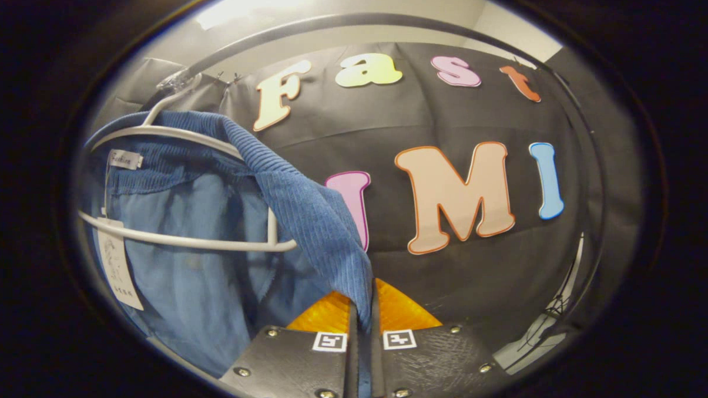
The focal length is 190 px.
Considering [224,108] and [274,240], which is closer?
[274,240]

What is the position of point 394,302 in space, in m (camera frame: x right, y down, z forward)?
(0.026, 0.078, 0.104)

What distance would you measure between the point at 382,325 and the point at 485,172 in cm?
52.2

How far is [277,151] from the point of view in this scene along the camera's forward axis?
55.3 cm

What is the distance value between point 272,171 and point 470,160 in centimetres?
50.4

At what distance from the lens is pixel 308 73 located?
0.572 m

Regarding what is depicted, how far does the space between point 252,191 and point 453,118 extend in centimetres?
56.7

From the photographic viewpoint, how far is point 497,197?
0.422 meters

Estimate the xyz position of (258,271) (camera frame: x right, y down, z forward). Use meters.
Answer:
(-0.099, 0.083, 0.161)

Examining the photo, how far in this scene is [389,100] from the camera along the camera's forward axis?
507 millimetres

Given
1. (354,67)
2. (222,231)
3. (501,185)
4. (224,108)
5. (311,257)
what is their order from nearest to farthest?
1. (311,257)
2. (222,231)
3. (501,185)
4. (354,67)
5. (224,108)

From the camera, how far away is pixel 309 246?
124 mm

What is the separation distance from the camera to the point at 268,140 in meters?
0.564

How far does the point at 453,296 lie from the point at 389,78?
82.9 cm

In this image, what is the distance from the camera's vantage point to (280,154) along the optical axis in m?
0.550

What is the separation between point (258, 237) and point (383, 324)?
14.7cm

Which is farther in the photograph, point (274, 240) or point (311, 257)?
point (274, 240)

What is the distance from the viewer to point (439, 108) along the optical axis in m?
0.477

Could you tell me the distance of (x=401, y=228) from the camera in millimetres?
472

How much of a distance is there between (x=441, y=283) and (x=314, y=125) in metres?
0.657

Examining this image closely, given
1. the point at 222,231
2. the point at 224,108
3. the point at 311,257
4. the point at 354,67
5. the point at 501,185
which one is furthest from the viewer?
the point at 224,108

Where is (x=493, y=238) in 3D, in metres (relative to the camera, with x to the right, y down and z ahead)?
(0.406, 0.128, 0.426)

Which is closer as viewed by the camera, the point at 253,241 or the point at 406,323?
the point at 406,323
